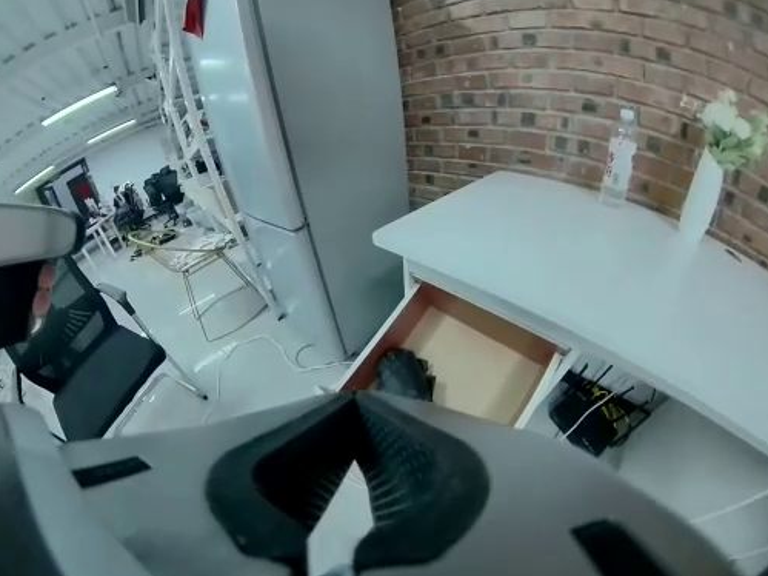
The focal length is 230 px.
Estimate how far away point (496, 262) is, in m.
0.29
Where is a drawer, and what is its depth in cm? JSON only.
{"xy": [484, 362], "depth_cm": 40.8}
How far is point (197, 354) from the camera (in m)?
1.14
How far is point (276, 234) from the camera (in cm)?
71.4
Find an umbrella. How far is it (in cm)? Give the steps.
Position in the image: (408, 371)
Opposite edges: (378, 367), (434, 379)
Apparent size = √((434 - 378)² + (379 - 367)²) = 57 px
Actual size ≈ 11.0 cm
Distance = focal length · actual size / apparent size = 230 · 11.0 / 57 = 44.4 cm
